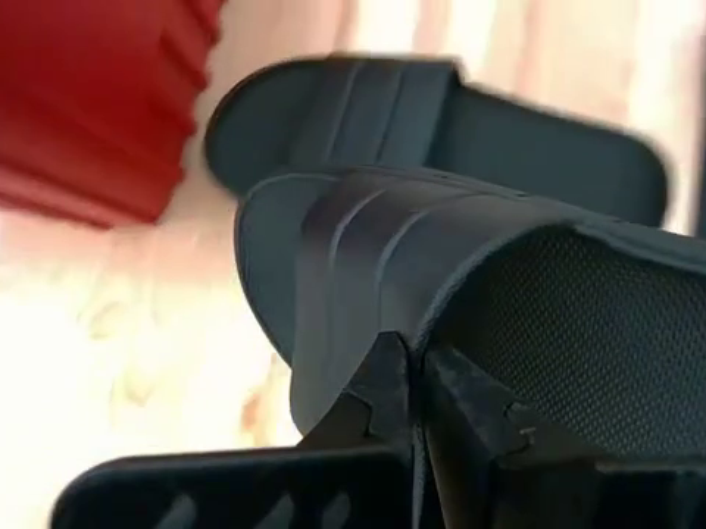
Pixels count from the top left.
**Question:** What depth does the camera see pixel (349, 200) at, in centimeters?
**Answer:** 17.0cm or so.

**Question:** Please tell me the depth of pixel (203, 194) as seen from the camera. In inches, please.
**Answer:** Its depth is about 11.7in.

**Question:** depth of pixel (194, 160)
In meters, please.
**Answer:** I'd estimate 0.300m.

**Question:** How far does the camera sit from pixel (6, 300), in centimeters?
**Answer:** Depth: 29.9cm.

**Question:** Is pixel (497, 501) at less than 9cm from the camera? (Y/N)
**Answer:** Y

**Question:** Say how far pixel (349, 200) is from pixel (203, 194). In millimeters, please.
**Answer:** I get 157mm.

